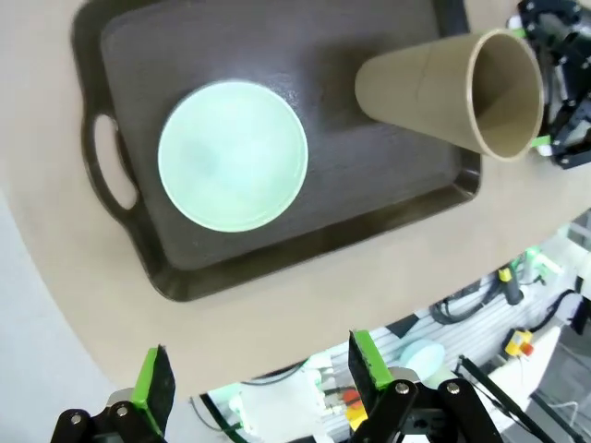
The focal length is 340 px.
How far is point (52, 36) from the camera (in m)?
0.208
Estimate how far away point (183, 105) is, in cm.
21.9
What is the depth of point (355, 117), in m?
0.315
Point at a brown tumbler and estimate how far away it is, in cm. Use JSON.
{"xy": [444, 89], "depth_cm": 17.6}
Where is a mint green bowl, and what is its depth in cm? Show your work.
Position in the image: (233, 156)
Edge pixels: (232, 80), (232, 232)
Size in the image = 232 − 80 = 152 px
True size ≈ 11.7 cm
Depth = focal length × true size / size in the image = 340 × 11.7 / 152 = 26.2 cm
